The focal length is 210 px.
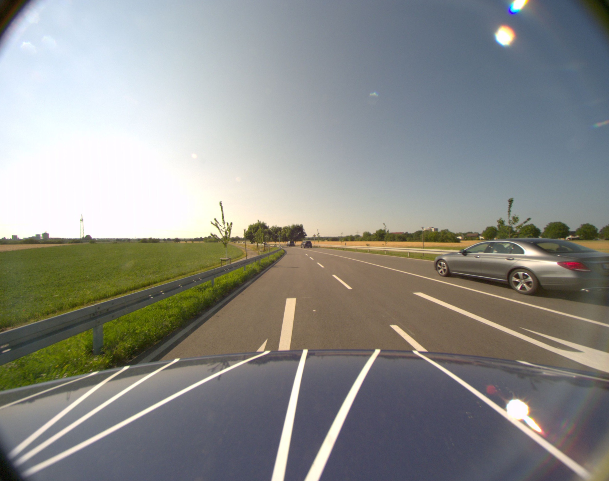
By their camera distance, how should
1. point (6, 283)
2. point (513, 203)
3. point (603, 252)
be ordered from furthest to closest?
point (6, 283) → point (513, 203) → point (603, 252)

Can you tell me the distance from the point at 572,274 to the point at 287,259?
1771 cm

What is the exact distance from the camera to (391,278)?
30.0 ft

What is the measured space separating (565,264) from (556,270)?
224 millimetres

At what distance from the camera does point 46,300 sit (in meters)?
13.6

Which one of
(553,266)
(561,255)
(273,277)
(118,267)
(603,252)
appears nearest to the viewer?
(603,252)

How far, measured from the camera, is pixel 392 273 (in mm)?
10507

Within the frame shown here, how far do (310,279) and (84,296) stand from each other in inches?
634

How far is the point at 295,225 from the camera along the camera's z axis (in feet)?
262

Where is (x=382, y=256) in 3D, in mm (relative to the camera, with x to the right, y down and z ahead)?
(7308, 1278, 20413)

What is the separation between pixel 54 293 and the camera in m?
15.2

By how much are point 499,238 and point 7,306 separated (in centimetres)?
2940

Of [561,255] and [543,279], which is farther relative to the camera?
[561,255]

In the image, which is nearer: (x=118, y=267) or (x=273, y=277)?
(x=273, y=277)

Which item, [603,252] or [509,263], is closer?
[603,252]

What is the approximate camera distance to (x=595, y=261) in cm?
418

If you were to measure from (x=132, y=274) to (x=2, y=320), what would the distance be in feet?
43.7

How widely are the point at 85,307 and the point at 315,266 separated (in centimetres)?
1395

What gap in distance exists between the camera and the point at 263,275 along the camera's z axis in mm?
11022

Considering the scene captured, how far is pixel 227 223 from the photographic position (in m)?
15.2

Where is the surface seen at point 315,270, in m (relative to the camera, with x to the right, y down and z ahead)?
(0.58, 1.59, 12.38)

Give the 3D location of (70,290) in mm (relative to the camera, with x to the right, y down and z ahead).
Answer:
(-17921, 3632, 16265)

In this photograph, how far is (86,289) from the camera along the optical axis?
53.4 ft
